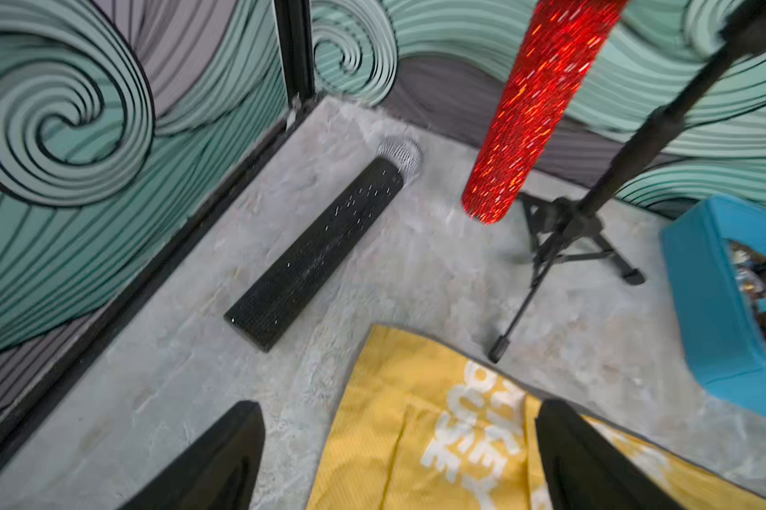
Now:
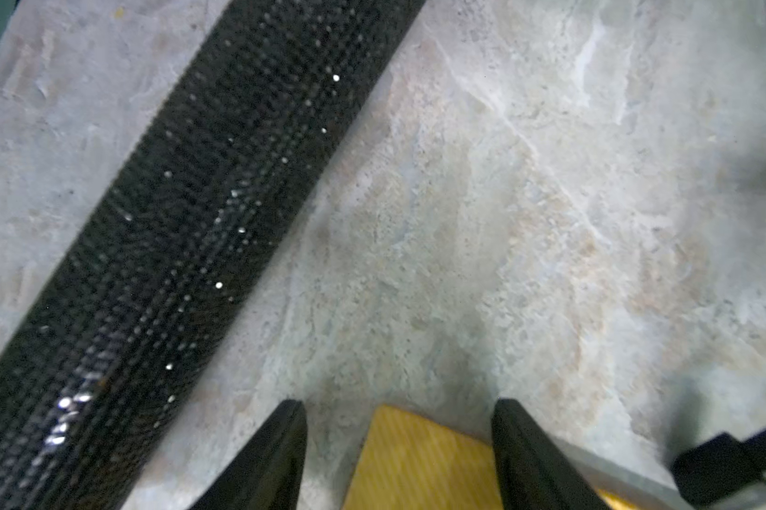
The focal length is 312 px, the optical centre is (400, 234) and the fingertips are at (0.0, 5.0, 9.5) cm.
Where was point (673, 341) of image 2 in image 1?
[485, 310]
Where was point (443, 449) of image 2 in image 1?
[398, 334]
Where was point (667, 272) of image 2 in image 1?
[481, 287]
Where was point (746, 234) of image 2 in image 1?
[509, 277]
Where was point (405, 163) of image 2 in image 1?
[386, 243]
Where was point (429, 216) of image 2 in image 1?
[394, 261]
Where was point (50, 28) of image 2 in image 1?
[261, 192]
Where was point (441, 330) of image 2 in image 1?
[398, 299]
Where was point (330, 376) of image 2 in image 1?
[354, 312]
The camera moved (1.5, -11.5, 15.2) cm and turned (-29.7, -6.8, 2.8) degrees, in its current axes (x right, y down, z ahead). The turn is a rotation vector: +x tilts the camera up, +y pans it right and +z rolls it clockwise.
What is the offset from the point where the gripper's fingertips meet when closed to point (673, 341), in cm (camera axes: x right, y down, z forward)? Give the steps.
Same point in image 1: (485, 310)
Lens distortion: small
Corrected for the turn = (485, 310) rotated by (29.7, 6.8, -2.8) degrees = (528, 138)
Shift in y = 138 - 341 = -203 px
Pixels from centre = 138 - 234 = -96 px
Depth = (focal length · move down - pixels from centre · move ahead) / shift = (312 · (-11.5) - (-96) · 15.2) / (-203) = (-3588 - (-1459.2)) / (-203) = -2128.8 / (-203) = 10.5 cm
Right of the camera ≈ 9.2 cm
Down from the camera ≈ 3.4 cm
Offset = (right, down, depth) - fingertips = (9.2, 3.4, 10.5) - (0.0, 5.0, 9.5) = (9.2, -1.6, 1.0) cm
Between the fingers? no
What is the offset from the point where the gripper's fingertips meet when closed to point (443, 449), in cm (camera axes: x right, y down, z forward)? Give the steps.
Same point in image 1: (398, 334)
Lens distortion: small
Corrected for the turn = (398, 334) rotated by (29.7, 6.8, -2.8) degrees = (436, 167)
Shift in y = 167 - 449 = -282 px
Pixels from centre = 167 - 234 = -67 px
Depth = (focal length · move down - pixels from centre · move ahead) / shift = (312 · (-11.5) - (-67) · 15.2) / (-282) = (-3588 - (-1018.4)) / (-282) = -2569.6 / (-282) = 9.1 cm
Right of the camera ≈ 1.2 cm
Down from the camera ≈ 5.9 cm
Offset = (right, down, depth) - fingertips = (1.2, 5.9, 9.1) - (0.0, 5.0, 9.5) = (1.2, 0.9, -0.4) cm
Between the fingers? yes
